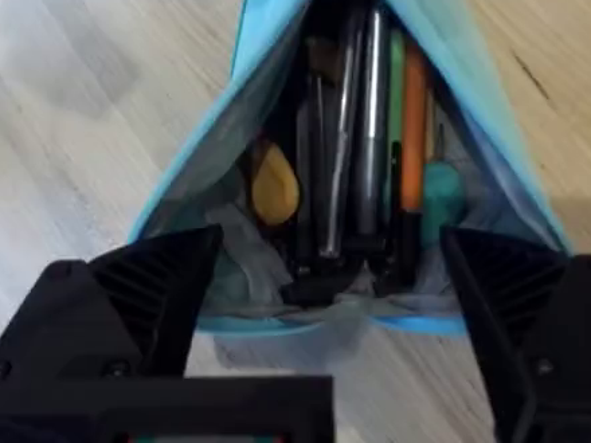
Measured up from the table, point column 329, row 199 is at 3.8cm.
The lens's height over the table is 25.4cm.
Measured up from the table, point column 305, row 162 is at 3.6cm.
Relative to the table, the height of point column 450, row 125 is 1.9cm.
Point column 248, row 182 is 4.2cm above the table.
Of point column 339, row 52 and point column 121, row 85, point column 339, row 52 is higher.
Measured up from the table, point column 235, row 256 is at 5.4cm.
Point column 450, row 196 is 2.9cm above the table.
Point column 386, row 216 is 3.3cm above the table.
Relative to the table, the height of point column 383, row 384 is 0.0cm.
